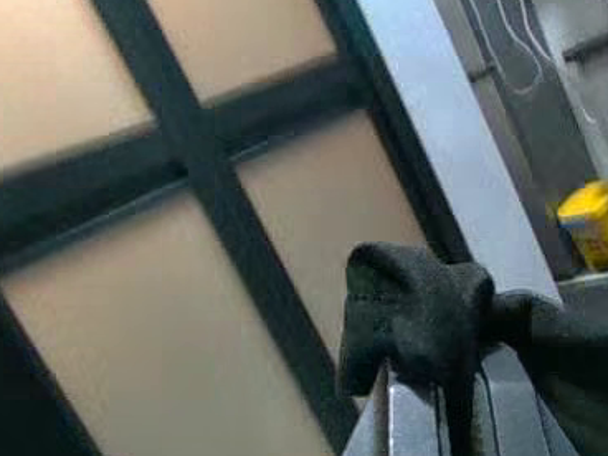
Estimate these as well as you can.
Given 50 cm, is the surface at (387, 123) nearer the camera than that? no
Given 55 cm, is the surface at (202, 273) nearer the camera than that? no
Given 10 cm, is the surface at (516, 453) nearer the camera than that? yes
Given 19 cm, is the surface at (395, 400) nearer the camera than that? yes
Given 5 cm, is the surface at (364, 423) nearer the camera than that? no
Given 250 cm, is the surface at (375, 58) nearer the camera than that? yes
